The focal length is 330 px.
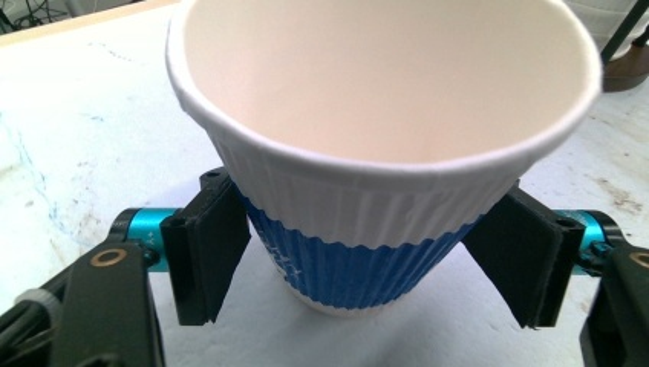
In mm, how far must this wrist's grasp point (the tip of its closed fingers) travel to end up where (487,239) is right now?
43

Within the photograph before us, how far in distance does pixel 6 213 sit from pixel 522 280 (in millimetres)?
192

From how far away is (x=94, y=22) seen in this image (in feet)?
0.834

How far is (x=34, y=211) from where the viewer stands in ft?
0.463

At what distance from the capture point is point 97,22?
25.4 cm

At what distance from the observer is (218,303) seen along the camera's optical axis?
8.1cm

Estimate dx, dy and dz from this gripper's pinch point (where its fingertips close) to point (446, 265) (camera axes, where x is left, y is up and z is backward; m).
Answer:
(-0.039, -0.025, -0.018)

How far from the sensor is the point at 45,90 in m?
0.196

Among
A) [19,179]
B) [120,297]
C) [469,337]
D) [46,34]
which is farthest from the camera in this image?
[46,34]

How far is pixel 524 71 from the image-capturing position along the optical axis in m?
0.064

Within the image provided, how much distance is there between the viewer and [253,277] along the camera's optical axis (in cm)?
12.6

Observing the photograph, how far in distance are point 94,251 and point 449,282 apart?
115 mm

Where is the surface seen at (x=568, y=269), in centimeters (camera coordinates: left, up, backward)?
(-5.2, -1.8, -7.0)

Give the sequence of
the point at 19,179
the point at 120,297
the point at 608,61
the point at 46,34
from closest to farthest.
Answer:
the point at 120,297
the point at 19,179
the point at 608,61
the point at 46,34

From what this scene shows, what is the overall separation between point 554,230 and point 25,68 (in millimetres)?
290

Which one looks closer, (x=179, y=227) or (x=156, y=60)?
(x=179, y=227)

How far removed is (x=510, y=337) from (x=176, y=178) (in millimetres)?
151

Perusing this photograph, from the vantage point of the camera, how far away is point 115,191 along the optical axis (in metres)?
0.150

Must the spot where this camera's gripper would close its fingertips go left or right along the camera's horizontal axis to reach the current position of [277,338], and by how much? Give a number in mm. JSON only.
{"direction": "left", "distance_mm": 25}

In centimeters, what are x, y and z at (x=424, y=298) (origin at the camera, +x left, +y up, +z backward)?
(-3.7, -4.3, -12.3)

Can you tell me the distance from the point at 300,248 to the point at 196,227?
0.93 inches

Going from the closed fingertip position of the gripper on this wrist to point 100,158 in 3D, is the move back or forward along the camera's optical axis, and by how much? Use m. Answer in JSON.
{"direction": "forward", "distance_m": 0.049}

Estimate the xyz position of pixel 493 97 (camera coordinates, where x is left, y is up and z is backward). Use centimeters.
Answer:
(-3.7, 1.9, -7.2)

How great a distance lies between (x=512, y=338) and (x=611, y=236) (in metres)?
0.061

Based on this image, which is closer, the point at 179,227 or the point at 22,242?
the point at 179,227

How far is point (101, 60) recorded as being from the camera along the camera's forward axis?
0.220 meters
